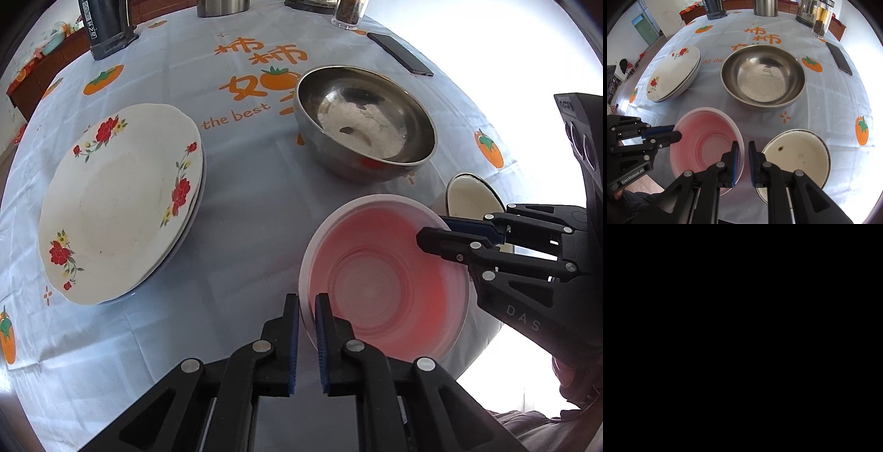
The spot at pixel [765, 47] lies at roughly 6.2 inches from the camera.
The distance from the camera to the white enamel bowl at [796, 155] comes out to 5.8 inches.
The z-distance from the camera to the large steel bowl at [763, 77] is 7.1 inches.
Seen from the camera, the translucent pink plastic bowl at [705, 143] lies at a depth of 6.7 inches.
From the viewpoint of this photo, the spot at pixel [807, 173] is 5.1 inches away.
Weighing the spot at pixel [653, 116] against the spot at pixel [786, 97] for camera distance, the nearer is the spot at pixel [786, 97].
